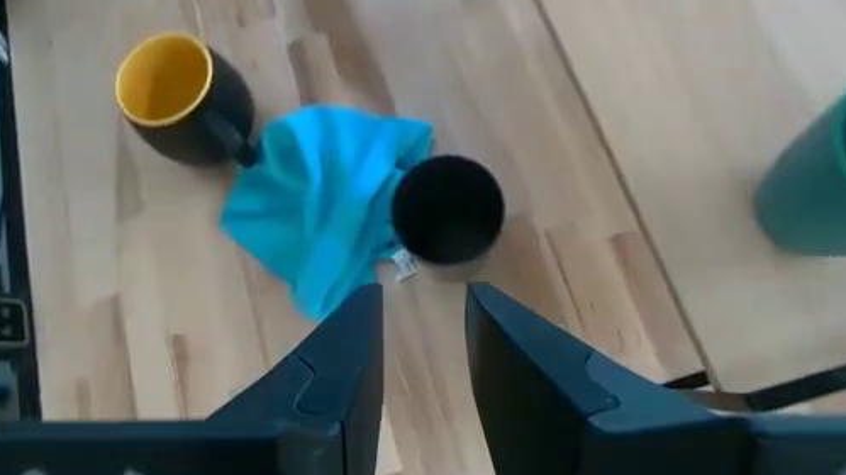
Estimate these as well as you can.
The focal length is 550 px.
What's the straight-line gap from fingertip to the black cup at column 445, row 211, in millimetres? approx 332 millimetres
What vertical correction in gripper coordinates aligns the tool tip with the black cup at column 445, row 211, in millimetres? 98 millimetres down
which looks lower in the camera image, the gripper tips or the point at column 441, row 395 the point at column 441, row 395
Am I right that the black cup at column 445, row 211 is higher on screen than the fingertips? yes
